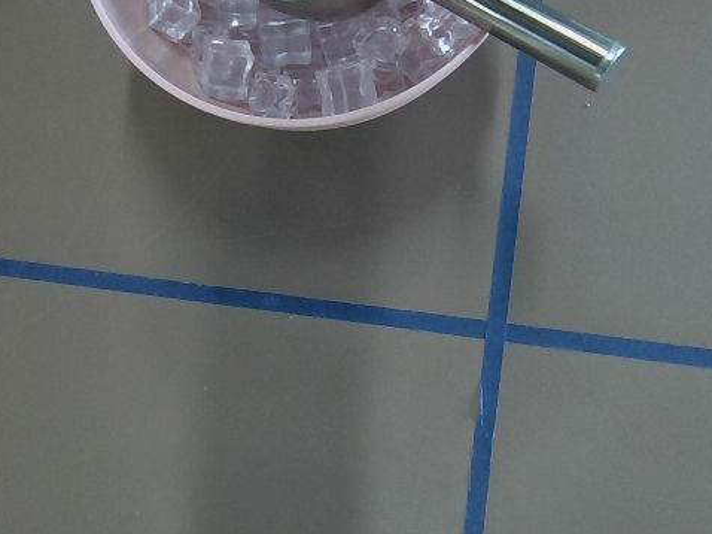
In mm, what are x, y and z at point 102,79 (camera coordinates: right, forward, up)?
(-146, 387, 108)

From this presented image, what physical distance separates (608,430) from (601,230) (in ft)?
0.338

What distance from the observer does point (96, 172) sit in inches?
15.15

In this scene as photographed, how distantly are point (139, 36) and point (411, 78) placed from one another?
0.127m

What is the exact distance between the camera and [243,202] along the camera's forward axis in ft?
1.245

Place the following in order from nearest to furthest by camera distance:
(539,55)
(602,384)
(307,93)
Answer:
(539,55) → (307,93) → (602,384)

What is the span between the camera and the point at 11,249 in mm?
386

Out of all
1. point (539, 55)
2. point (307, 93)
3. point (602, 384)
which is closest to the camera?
point (539, 55)

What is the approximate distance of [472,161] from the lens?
14.68 inches

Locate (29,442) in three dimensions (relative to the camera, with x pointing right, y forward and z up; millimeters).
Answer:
(-183, 382, -98)

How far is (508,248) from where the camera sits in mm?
370

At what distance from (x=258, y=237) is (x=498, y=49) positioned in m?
0.167

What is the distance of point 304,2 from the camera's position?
27.8cm

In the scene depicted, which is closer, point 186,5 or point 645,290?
point 186,5

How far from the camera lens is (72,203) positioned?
0.385m

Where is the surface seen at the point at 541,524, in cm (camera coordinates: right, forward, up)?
(9.5, 36.5, -13.2)

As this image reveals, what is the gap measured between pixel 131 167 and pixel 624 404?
295 millimetres

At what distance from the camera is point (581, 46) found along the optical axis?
0.248 m

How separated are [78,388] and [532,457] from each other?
248 mm

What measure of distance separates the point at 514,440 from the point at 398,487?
0.214 feet

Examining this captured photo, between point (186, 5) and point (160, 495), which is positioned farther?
point (160, 495)

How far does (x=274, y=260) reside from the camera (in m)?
0.377

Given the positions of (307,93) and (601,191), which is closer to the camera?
(307,93)
